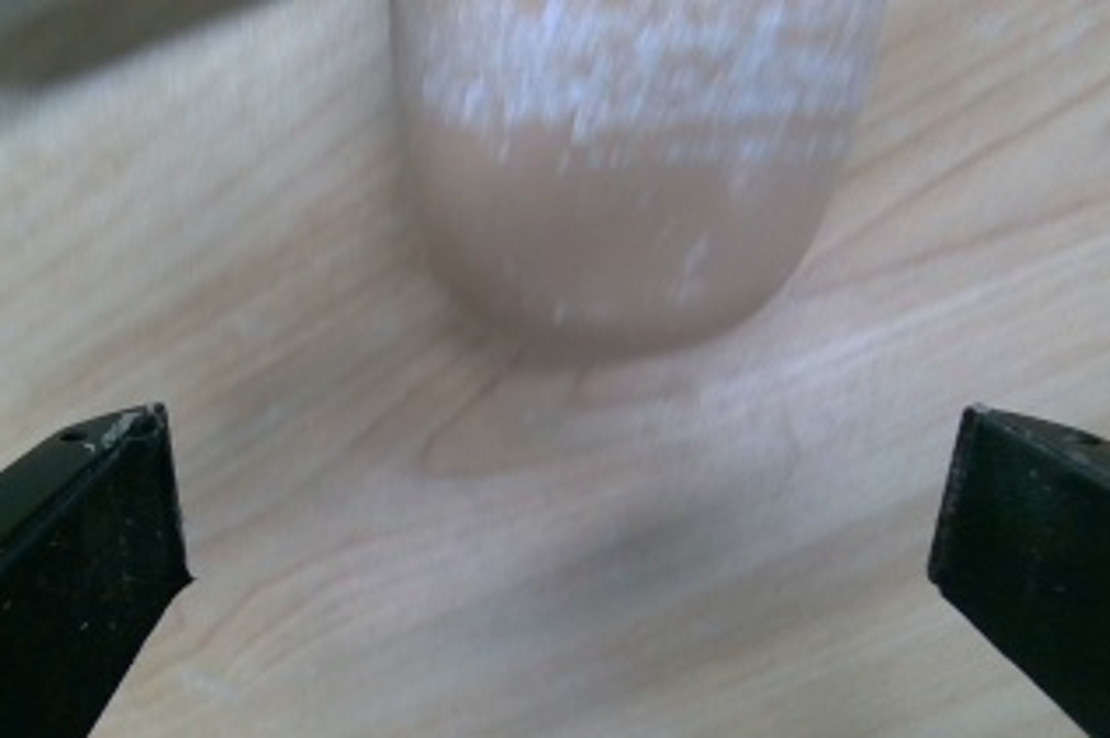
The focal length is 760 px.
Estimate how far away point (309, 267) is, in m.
0.12
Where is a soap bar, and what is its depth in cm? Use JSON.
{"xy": [628, 127], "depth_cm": 8.4}
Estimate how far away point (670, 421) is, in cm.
12.7
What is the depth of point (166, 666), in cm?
14.5
